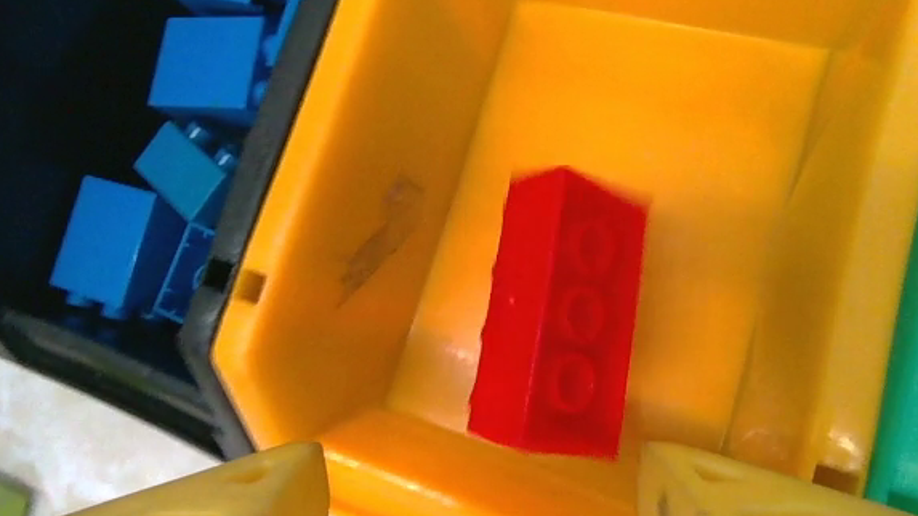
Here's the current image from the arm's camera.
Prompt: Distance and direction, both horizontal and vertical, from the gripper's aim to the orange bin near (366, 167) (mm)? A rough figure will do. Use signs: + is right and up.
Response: -27, 21

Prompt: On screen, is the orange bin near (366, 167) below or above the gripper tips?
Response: Above.

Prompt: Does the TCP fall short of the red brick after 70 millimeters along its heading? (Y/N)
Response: N.

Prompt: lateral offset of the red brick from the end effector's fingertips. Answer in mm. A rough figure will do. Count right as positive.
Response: 18

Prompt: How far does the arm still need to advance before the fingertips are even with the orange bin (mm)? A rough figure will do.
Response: 76

